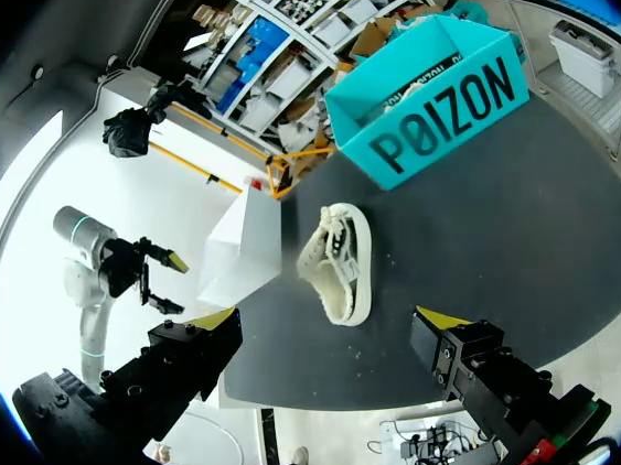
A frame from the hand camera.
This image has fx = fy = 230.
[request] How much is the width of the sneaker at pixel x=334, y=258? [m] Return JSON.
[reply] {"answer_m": 0.139}
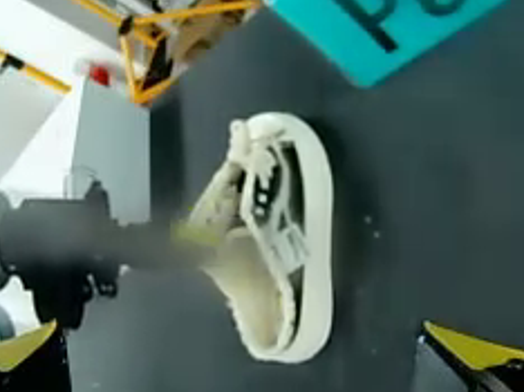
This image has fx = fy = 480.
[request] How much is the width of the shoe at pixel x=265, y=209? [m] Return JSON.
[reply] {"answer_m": 0.130}
